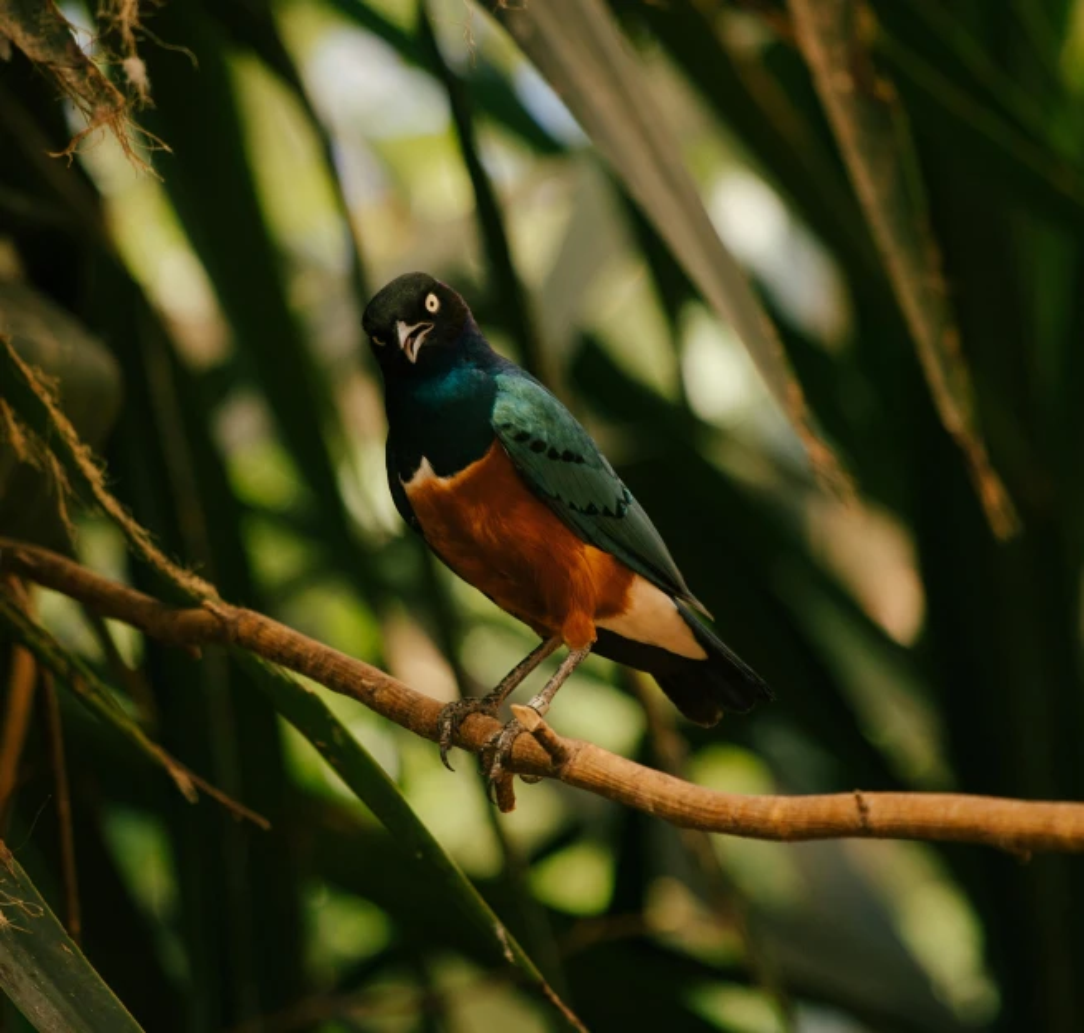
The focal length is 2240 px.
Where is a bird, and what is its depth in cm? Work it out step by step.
Location: (532, 517)
Endpoints: (373, 298), (705, 725)
Size in pixels = √((705 - 373)² + (725 - 298)²) = 541 px
Physical size ≈ 15.5 cm
Depth = focal length · physical size / size in pixels = 2240 · 15.5 / 541 = 64.2 cm
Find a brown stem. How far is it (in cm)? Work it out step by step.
Location: (62, 807)
Endpoints: (48, 671), (75, 939)
Size in pixels = √((75 - 48)² + (939 - 671)²) = 269 px
Physical size ≈ 8.6 cm
Depth = focal length · physical size / size in pixels = 2240 · 8.6 / 269 = 71.6 cm
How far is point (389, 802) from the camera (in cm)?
61.3
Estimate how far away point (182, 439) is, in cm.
83.3
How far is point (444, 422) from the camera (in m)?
0.623
